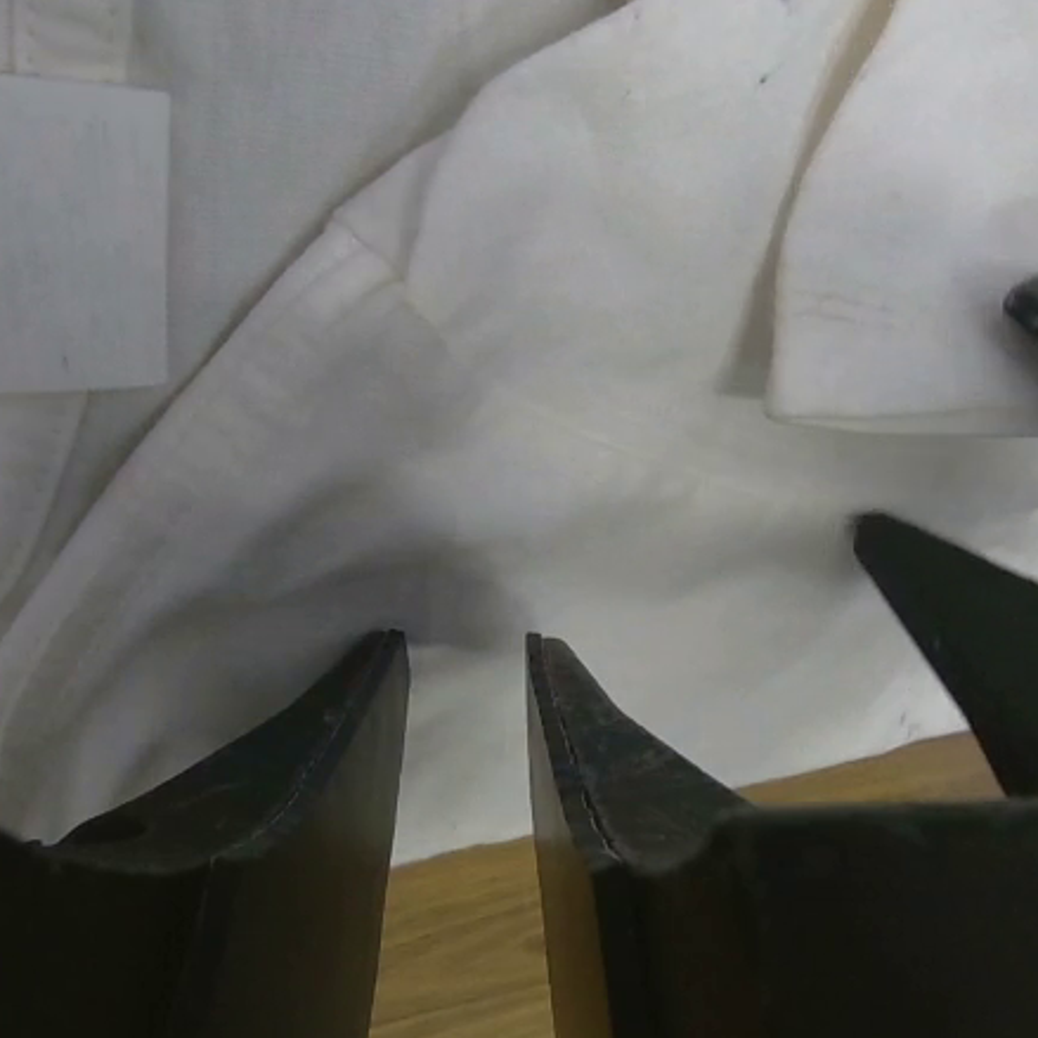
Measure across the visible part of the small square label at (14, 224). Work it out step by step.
Physical size ≈ 3.1 cm
Edge pixels: (14, 76), (14, 391)
Size in pixels = 391 - 76 = 315 px
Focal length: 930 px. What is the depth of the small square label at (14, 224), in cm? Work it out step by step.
Depth = focal length · physical size / size in pixels = 930 · 3.1 / 315 = 9.2 cm
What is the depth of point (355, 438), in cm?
12.1
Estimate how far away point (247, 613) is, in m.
0.131
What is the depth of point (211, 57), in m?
0.095
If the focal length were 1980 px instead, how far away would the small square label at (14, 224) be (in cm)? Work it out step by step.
Depth = focal length · physical size / size in pixels = 1980 · 3.1 / 315 = 19.5 cm
